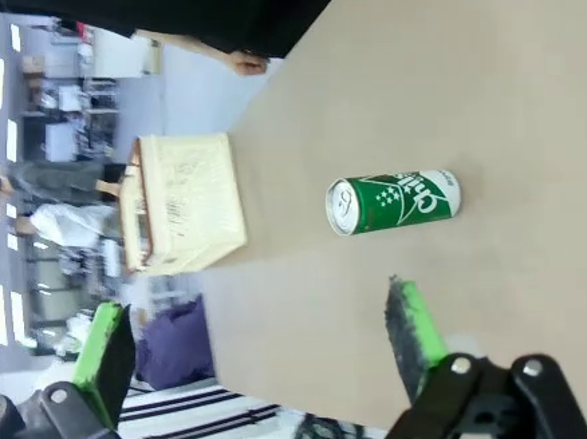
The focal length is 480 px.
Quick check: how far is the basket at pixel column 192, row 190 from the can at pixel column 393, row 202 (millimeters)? 622
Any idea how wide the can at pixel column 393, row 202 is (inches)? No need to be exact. 2
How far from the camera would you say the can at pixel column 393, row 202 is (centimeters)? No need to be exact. 43
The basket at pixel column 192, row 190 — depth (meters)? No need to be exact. 0.99
